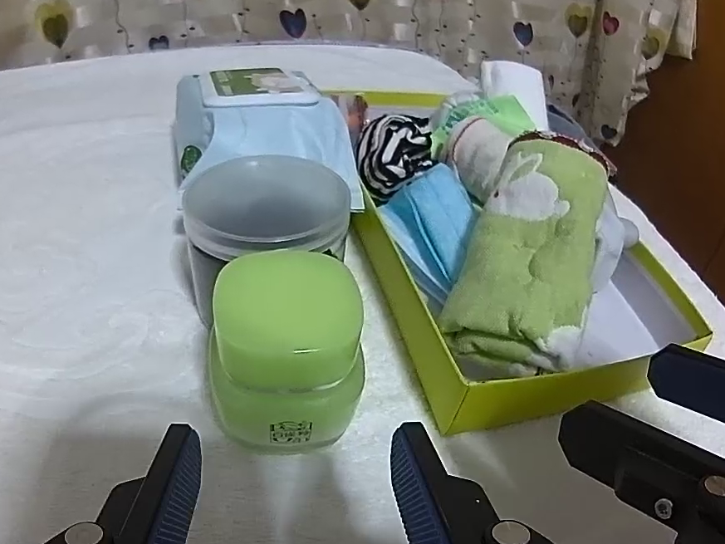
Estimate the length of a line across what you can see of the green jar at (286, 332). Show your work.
Physical span ≈ 6.9 cm
Edges: (286, 251), (286, 450)
Apparent span = 450 − 251 = 199 px
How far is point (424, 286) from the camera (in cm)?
24.2
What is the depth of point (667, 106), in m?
0.793
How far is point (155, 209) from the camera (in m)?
0.298
